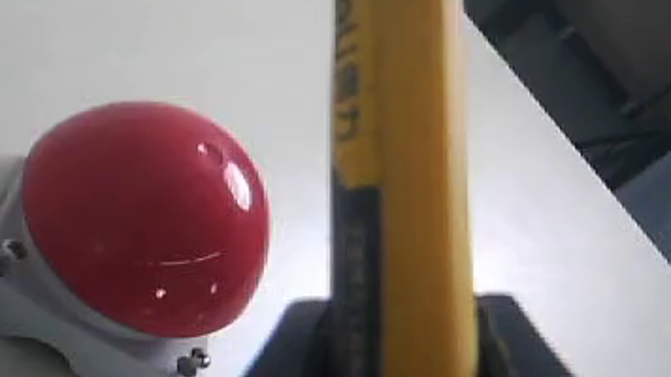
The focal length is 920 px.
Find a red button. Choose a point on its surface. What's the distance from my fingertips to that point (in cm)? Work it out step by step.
Where the fingertips would meet: pixel (401, 361), depth ~ 12.0 cm
Red button: pixel (144, 219), depth ~ 28.5 cm
Ahead = object depth - fingertip depth = 28.5 - 12.0 = 16.5 cm
Right of the fingertips ~ -7.7 cm
Down from the fingertips ~ 0.0 cm
Distance = sqrt(ahead**2 + right**2 + down**2) = sqrt(16.5**2 + (-7.7)**2 + 0.0**2) = 18.2 cm
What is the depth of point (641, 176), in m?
2.38
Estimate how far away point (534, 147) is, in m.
0.78
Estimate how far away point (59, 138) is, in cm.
30.0
